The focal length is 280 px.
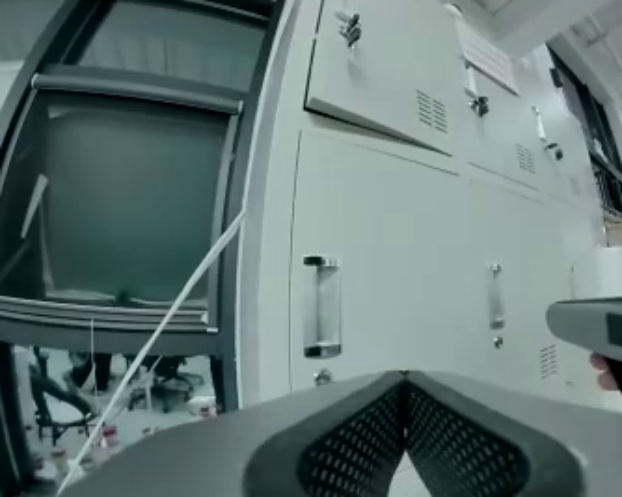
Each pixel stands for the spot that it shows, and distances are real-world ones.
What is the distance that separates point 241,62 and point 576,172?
142.2cm

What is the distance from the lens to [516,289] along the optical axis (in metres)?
0.399

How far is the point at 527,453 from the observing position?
0.143ft

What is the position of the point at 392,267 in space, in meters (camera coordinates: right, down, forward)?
(0.097, 0.023, 0.334)

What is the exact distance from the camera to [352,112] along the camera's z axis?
1.110ft

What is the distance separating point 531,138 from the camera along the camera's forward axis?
50.6 cm

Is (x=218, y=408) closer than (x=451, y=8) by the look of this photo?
No

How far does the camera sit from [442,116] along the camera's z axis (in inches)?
16.06

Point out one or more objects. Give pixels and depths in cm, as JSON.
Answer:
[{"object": "closed door", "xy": [375, 268], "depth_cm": 32.8}]

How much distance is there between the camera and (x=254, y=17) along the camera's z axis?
125.4 cm

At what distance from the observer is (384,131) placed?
0.363 metres

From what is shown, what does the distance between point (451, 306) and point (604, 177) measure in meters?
4.173

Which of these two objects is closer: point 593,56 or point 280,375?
point 280,375

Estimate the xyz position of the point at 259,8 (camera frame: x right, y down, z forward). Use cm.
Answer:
(-34.6, -119.2, 122.3)

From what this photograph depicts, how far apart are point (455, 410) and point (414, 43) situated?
0.553 meters

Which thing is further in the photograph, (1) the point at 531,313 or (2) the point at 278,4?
(2) the point at 278,4

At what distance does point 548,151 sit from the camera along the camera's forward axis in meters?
0.525

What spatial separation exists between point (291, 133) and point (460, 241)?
28.0cm
